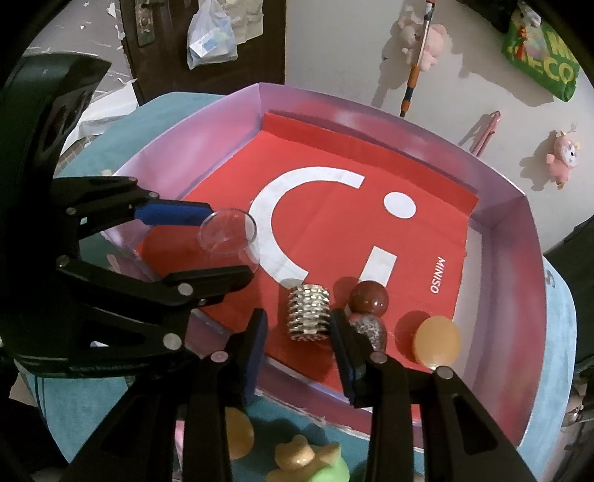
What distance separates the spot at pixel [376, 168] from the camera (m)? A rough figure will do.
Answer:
0.21 m
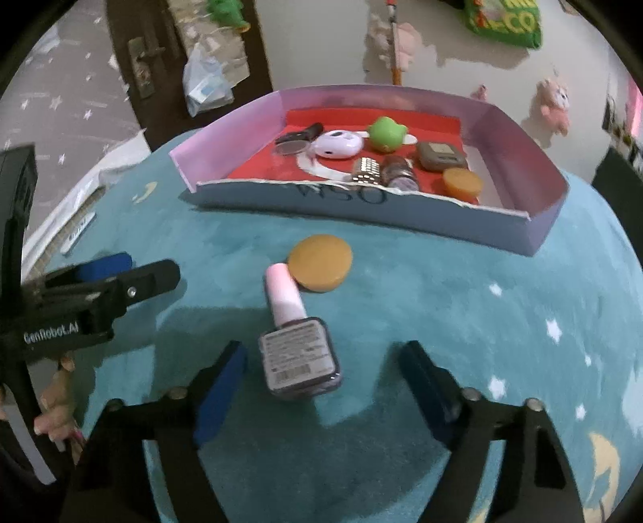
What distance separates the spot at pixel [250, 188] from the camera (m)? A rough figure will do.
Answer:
0.17 m
